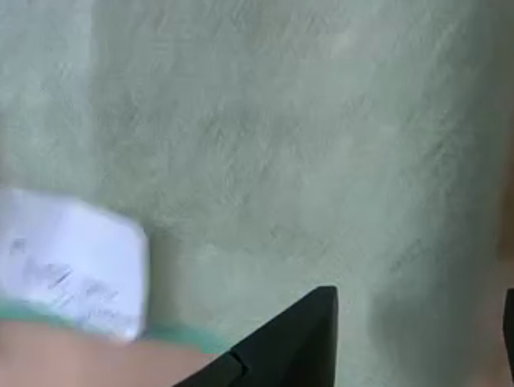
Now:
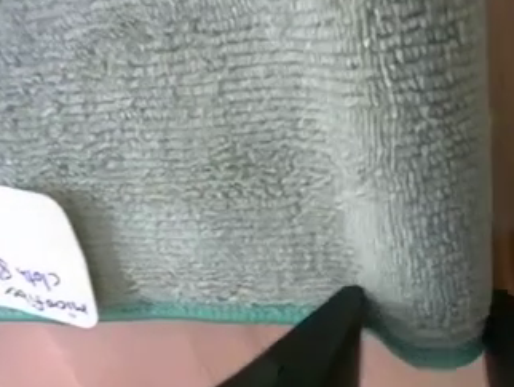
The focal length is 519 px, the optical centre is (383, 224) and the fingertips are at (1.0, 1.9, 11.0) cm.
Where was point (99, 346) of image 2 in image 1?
[118, 357]
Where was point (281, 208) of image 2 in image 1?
[320, 273]
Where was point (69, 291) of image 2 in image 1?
[120, 306]
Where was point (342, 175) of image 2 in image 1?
[374, 245]
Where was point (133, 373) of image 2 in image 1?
[138, 385]
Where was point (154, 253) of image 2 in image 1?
[205, 284]
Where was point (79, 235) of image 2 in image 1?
[145, 259]
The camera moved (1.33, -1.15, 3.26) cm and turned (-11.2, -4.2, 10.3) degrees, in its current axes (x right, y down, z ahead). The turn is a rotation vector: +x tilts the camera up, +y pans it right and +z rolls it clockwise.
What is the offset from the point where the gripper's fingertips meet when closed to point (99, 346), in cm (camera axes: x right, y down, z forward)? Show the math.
In image 1: (118, 357)
Lens distortion: small
Without the rotation = (118, 357) rotated by (11.2, 4.2, -10.3) degrees = (190, 289)
Shift in x = 190 − 99 = 91 px
Pixels from centre = 190 − 383 = -193 px
Depth = (focal length × move right − pixels from centre × move ahead) ÷ shift = (519 × 1.33 − (-193) × 3.26) ÷ 91 = (690.27 − (-629.18)) ÷ 91 = 1319.45 ÷ 91 = 14.5 cm
Right of the camera = (x − centre x) × depth ÷ focal length = (99 − 383) × 14.5 ÷ 519 = -7.9 cm
Down from the camera = (y − centre y) × depth ÷ focal length = (346 − 224) × 14.5 ÷ 519 = 3.4 cm
From the fingertips = (right, down, depth) − fingertips = (-7.9, 3.4, 14.5) − (1.0, 1.9, 11.0) = (-8.9, 1.5, 3.5) cm
Between the fingers? no
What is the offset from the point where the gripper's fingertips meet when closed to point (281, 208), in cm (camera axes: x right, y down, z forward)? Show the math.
In image 1: (320, 273)
Lens distortion: small
Without the rotation = (320, 273) rotated by (11.2, 4.2, -10.3) degrees = (359, 179)
Shift in x = 359 − 281 = 78 px
Pixels from centre = 359 − 383 = -24 px
Depth = (focal length × move right − pixels from centre × move ahead) ÷ shift = (519 × 1.33 − (-24) × 3.26) ÷ 78 = (690.27 − (-78.24)) ÷ 78 = 768.51 ÷ 78 = 9.9 cm
Right of the camera = (x − centre x) × depth ÷ focal length = (281 − 383) × 9.9 ÷ 519 = -1.9 cm
Down from the camera = (y − centre y) × depth ÷ focal length = (208 − 224) × 9.9 ÷ 519 = -0.3 cm
From the fingertips = (right, down, depth) − fingertips = (-1.9, -0.3, 9.9) − (1.0, 1.9, 11.0) = (-2.9, -2.2, -1.1) cm
Between the fingers? no
